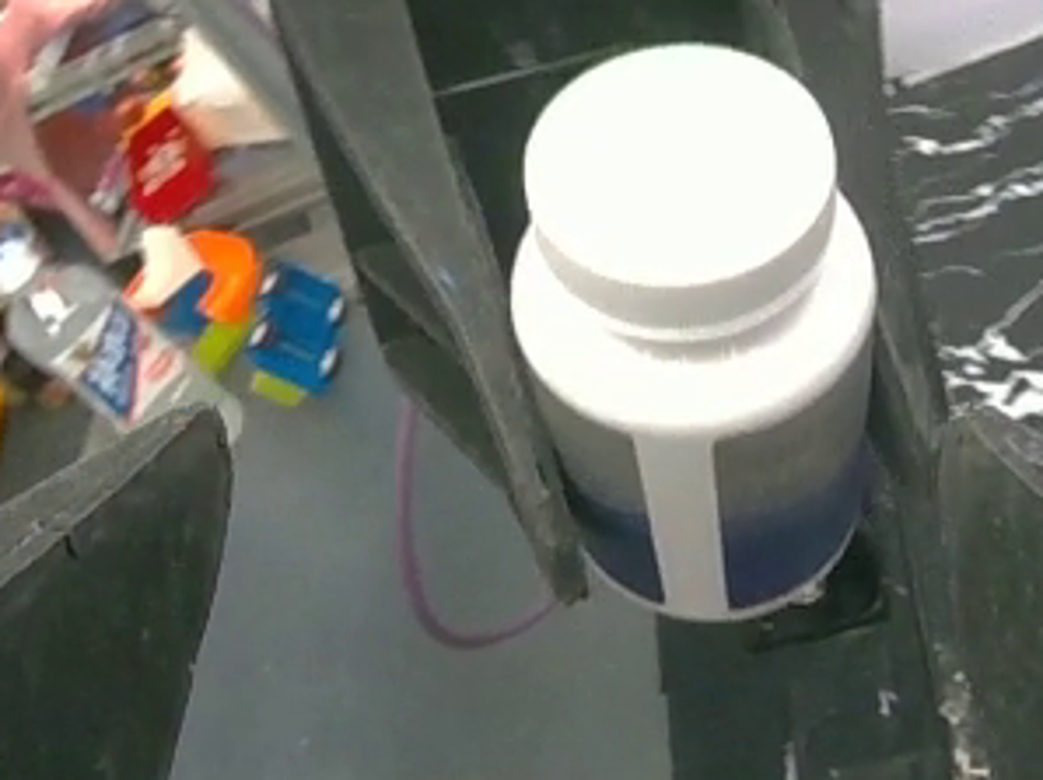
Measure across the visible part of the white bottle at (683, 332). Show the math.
Actual size: about 4.7 cm
Edges: (516, 332), (869, 332)
Size in pixels = 869 - 516 = 353 px
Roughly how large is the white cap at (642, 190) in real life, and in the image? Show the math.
Actual size: about 3.8 cm
Edges: (526, 190), (834, 190)
Size in pixels = 834 - 526 = 308 px
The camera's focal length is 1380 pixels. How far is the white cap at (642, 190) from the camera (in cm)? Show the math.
Depth = focal length * actual size / size in pixels = 1380 * 3.8 / 308 = 17.0 cm
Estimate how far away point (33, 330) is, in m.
0.844
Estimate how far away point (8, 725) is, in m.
0.093
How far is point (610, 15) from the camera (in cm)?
24.4
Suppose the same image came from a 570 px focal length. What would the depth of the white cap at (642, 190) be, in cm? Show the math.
Depth = focal length * actual size / size in pixels = 570 * 3.8 / 308 = 7.0 cm
